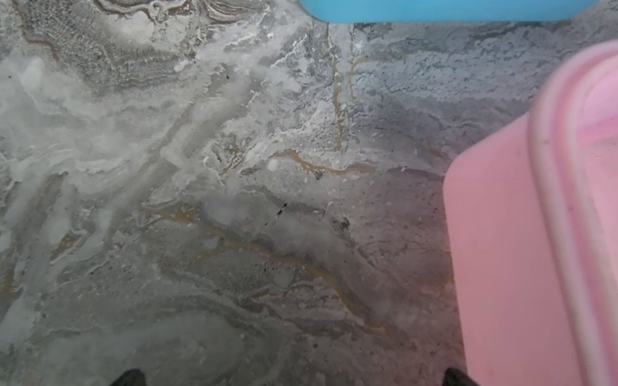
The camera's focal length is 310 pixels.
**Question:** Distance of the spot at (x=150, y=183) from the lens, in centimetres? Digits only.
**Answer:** 13.8

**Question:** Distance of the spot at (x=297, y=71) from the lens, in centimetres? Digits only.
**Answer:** 14.4

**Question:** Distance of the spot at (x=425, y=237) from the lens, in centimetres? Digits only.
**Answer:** 14.0

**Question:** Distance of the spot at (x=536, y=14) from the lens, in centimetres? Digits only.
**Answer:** 14.1

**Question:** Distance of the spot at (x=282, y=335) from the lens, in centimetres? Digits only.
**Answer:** 13.5

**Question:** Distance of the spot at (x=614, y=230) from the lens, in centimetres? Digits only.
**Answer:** 13.9

